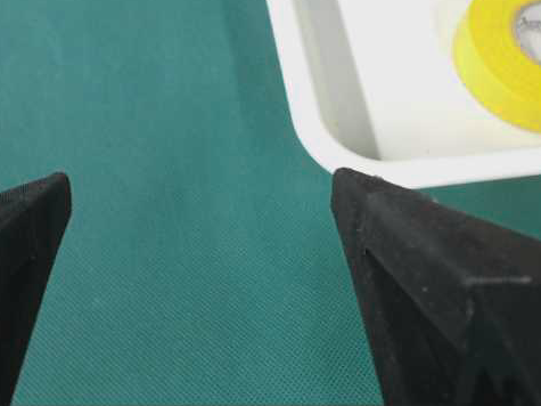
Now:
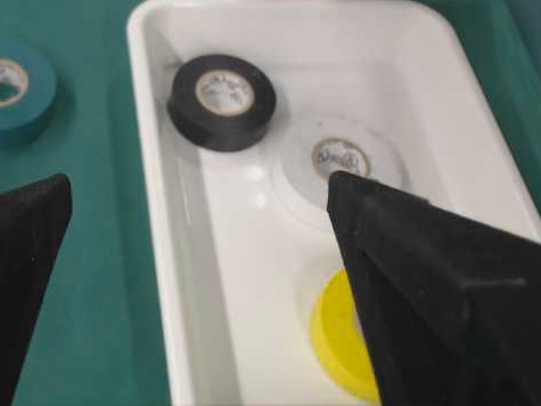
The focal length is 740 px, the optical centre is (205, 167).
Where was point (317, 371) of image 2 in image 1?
[465, 99]
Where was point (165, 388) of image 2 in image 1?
[279, 122]
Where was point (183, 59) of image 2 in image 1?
out of view
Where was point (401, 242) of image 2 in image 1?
on the gripper
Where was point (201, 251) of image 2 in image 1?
out of view
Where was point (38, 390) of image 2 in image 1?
[129, 128]
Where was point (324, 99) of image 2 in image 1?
out of view
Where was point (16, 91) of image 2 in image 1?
out of view
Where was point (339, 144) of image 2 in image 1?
out of view
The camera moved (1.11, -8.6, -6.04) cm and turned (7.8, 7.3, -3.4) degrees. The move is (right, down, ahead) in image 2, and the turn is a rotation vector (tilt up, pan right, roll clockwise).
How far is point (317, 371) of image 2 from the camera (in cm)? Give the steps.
Same point in image 1: (465, 99)
Lens distortion: small
With the camera's turn undone = (465, 99) rotated by (-7.8, -7.3, 3.4) degrees = (363, 213)
Disparity in y = 213 - 371 = -158 px
Pixels from centre = 213 - 167 = 46 px
Depth = (focal length × move down - pixels from centre × move ahead) / disparity = (740 × (-8.6) - 46 × (-6.04)) / (-158) = (-6364 - (-277.84)) / (-158) = -6086.16 / (-158) = 38.5 cm
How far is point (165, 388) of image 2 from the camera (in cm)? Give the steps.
Same point in image 1: (279, 122)
Lens distortion: small
With the camera's turn undone = (279, 122) rotated by (-7.8, -7.3, 3.4) degrees = (184, 225)
Disparity in y = 225 - 388 = -163 px
Pixels from centre = 225 - 167 = 58 px
Depth = (focal length × move down - pixels from centre × move ahead) / disparity = (740 × (-8.6) - 58 × (-6.04)) / (-163) = (-6364 - (-350.32)) / (-163) = -6013.68 / (-163) = 36.9 cm
